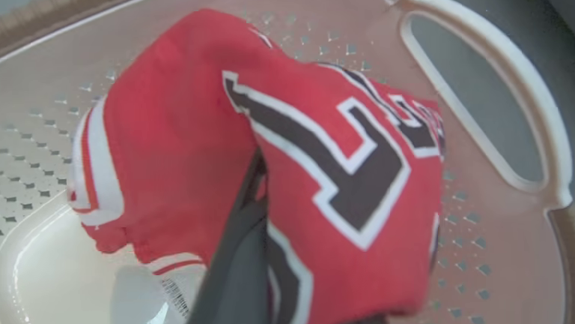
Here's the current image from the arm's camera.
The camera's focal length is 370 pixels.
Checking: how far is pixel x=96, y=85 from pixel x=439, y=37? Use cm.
31.1 centimetres
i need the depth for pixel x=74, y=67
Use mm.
161 millimetres
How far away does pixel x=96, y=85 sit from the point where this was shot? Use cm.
17.9 centimetres
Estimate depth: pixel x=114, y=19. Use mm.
150 millimetres
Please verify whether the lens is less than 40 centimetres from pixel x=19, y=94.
Yes
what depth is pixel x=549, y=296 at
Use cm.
15.6 centimetres
